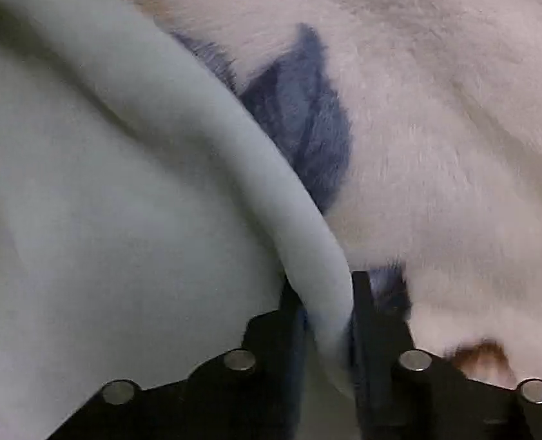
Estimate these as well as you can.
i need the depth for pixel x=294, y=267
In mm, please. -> 96
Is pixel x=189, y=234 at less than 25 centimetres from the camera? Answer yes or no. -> yes
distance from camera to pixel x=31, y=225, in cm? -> 11.3
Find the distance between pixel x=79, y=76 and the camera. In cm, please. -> 9.7
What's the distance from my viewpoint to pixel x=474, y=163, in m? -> 0.100
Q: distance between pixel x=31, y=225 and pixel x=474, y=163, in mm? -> 139
